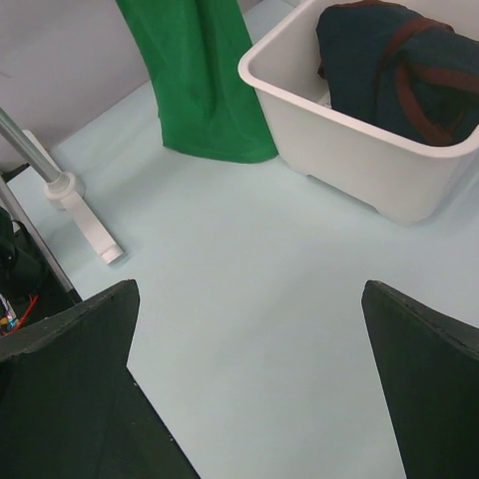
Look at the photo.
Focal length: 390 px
To line up with the navy garment at pixel x=398, y=69, the gripper should sidestep right.
the on-screen vertical direction for getting the white bin at pixel x=395, y=174 to the navy garment at pixel x=398, y=69 is up
The gripper is, relative to the white bin at pixel x=395, y=174 in this image, on the left.
